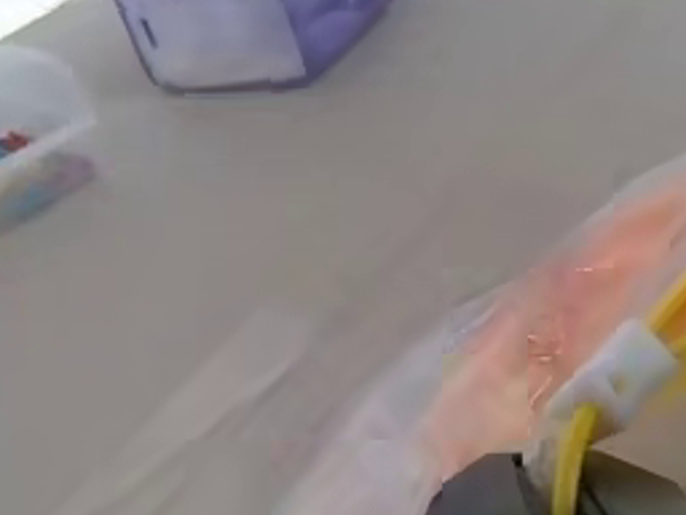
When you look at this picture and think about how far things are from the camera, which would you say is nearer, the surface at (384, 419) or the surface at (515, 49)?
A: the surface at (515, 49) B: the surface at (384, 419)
B
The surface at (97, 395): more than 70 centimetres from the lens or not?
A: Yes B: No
B
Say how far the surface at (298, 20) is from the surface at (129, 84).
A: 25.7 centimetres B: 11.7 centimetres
B
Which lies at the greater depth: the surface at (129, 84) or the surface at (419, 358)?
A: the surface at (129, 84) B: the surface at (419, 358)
A
